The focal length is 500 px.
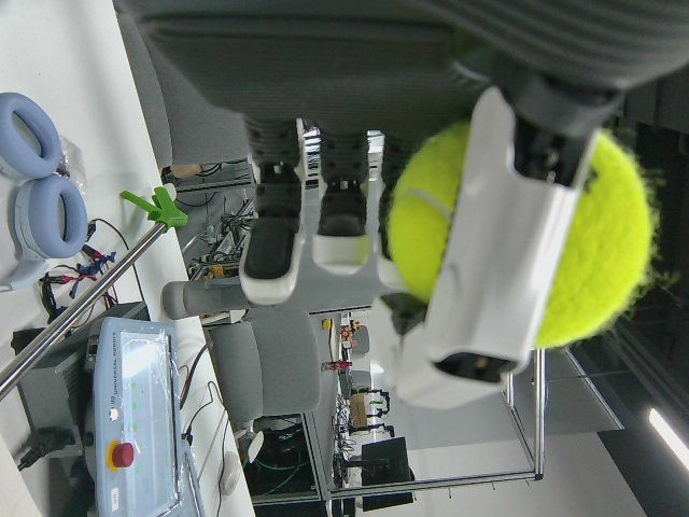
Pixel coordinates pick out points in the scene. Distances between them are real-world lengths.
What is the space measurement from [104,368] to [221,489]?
0.700 m

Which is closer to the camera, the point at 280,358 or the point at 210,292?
the point at 210,292

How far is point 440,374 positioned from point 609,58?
0.059 meters

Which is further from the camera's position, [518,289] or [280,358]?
[280,358]

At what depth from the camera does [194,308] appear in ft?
3.324

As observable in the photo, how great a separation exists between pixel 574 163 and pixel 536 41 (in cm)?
2.0

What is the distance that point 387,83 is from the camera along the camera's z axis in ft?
0.297

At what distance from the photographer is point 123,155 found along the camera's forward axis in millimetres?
927

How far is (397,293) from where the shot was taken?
0.120 meters

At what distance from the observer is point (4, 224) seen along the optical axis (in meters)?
0.522

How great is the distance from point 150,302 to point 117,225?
0.534 ft

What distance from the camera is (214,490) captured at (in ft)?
3.737

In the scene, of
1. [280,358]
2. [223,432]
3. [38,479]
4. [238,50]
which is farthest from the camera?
[280,358]

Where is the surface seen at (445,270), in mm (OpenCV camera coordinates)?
(17, 3, 87)

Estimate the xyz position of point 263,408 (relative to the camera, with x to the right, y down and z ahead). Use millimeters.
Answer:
(-339, 624, 2035)

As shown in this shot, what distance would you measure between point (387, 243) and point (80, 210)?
53.4cm

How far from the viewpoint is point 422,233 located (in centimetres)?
10.6

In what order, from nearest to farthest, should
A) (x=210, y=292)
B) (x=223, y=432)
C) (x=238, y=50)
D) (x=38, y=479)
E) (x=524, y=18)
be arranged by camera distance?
(x=524, y=18) < (x=238, y=50) < (x=38, y=479) < (x=210, y=292) < (x=223, y=432)

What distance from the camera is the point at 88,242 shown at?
779mm

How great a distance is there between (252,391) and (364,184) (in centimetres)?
193.4

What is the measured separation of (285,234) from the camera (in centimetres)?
18.5

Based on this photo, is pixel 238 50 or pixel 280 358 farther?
pixel 280 358

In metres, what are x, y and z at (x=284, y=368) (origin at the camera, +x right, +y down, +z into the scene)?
(-0.252, 0.463, 2.046)
